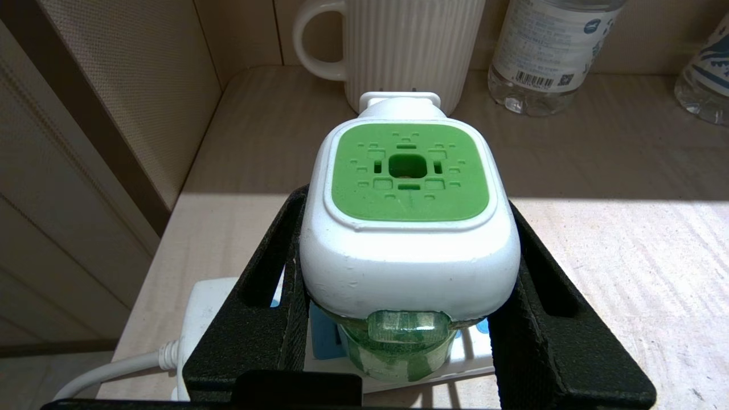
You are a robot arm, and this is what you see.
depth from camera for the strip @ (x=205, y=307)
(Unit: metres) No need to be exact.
Roughly 0.15 metres from the viewpoint.

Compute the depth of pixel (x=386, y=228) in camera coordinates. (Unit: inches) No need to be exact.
It's 3 inches away.

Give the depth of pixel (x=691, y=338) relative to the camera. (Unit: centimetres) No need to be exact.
It's about 18 centimetres away.

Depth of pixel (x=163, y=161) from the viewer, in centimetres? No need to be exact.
The camera is 20 centimetres from pixel (x=163, y=161).

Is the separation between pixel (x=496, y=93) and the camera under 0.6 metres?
yes

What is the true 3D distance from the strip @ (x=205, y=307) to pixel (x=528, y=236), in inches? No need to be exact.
roughly 5 inches

